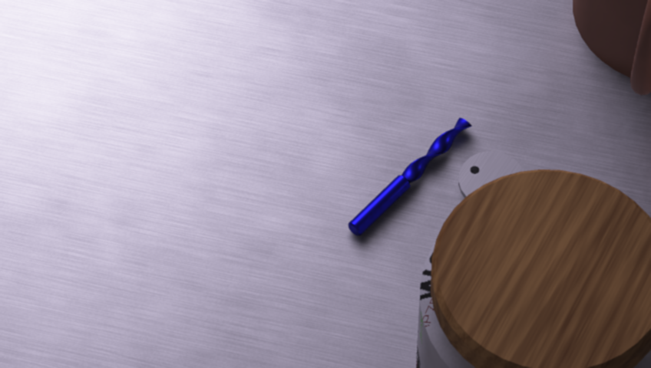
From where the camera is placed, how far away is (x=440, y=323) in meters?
0.643

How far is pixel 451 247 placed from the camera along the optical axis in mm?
646

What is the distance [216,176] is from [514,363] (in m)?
0.227

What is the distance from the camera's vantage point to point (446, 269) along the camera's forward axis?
641 mm

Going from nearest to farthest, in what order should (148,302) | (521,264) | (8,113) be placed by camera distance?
(521,264) < (148,302) < (8,113)

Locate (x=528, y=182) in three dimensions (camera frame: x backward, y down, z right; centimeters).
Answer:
(-65.9, 0.0, 7.0)

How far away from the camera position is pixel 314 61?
2.770 ft

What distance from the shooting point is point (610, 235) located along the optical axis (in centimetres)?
64.7

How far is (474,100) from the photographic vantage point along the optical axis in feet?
2.729

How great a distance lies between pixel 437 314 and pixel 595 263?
0.181ft

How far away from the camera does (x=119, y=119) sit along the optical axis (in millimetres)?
830

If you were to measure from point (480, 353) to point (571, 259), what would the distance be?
0.047m

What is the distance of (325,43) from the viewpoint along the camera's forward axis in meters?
0.849

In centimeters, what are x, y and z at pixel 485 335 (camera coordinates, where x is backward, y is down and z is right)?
(-62.8, 4.9, 5.2)

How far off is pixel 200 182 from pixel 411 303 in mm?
106

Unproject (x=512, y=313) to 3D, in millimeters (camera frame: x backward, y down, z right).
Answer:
(-632, 43, 61)

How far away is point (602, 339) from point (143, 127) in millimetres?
272

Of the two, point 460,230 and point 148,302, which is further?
point 148,302

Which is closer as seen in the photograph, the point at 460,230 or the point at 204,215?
the point at 460,230

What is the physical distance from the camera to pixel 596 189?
65.7 centimetres

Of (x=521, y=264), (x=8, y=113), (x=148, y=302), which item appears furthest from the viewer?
(x=8, y=113)

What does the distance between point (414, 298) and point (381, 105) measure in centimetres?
9.6
